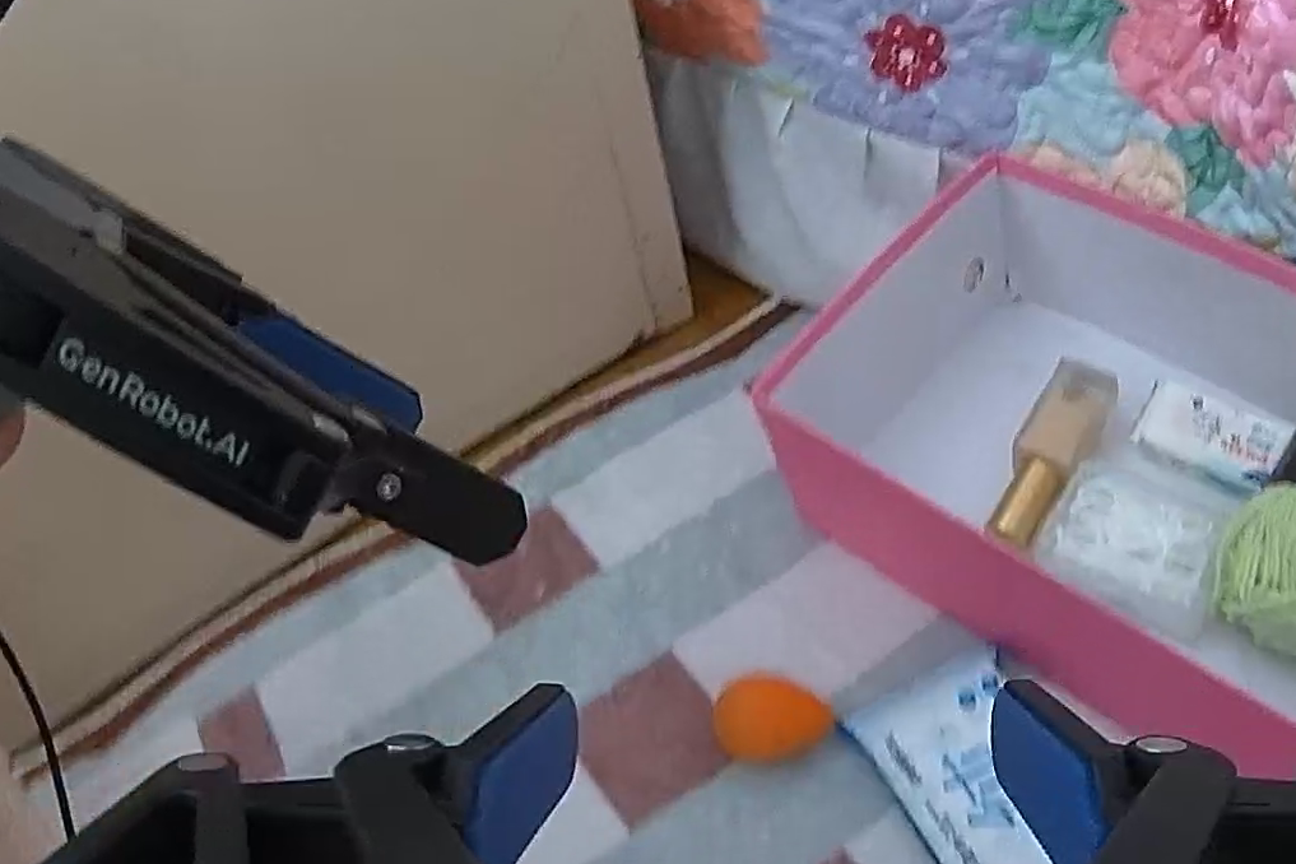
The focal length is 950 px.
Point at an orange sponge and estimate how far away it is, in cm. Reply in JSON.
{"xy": [771, 716], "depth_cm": 39.3}
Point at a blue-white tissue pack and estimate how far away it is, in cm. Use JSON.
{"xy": [953, 784], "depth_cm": 37.8}
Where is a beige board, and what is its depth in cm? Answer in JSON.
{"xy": [348, 115], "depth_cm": 39.5}
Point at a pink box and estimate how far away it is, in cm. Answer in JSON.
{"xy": [896, 523], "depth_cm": 40.1}
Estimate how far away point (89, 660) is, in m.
0.444
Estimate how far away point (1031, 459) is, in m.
0.458
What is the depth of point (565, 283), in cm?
53.8
